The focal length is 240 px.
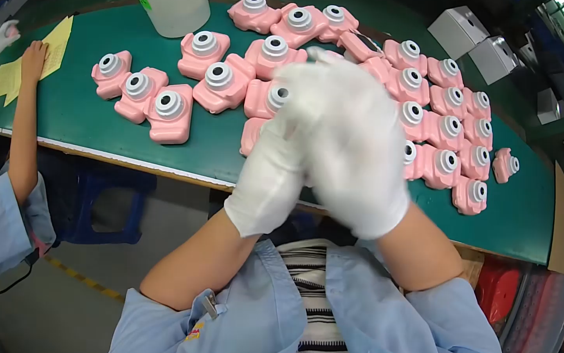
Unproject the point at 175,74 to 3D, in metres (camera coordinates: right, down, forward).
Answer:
(-0.150, -0.150, 0.300)

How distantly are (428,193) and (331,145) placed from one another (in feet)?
0.875

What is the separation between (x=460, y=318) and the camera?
0.571ft

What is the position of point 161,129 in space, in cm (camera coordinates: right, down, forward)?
(-14.9, -6.2, 26.9)

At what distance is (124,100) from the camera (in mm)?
270

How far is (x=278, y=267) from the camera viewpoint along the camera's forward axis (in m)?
0.281

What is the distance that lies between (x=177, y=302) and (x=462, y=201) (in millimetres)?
435

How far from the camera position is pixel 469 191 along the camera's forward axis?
0.301 metres

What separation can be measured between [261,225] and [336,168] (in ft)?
0.296

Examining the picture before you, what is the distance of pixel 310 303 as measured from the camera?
220mm

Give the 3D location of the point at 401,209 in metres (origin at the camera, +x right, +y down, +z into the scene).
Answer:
(0.101, 0.026, 0.182)

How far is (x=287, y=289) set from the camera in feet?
0.779

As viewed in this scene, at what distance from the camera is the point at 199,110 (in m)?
0.300

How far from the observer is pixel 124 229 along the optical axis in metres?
0.811

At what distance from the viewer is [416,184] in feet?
1.054
